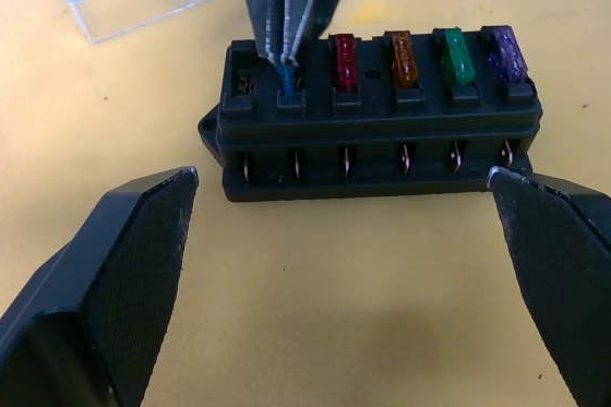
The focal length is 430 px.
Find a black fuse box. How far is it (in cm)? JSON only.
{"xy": [381, 138], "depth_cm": 12.7}
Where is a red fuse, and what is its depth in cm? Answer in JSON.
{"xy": [347, 71], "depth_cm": 12.7}
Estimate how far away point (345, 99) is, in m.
0.122
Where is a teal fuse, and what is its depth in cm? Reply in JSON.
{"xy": [458, 71], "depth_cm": 12.5}
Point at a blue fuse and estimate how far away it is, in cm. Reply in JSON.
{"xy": [506, 60], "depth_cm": 12.9}
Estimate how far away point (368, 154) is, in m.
0.132
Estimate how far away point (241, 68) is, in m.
0.133
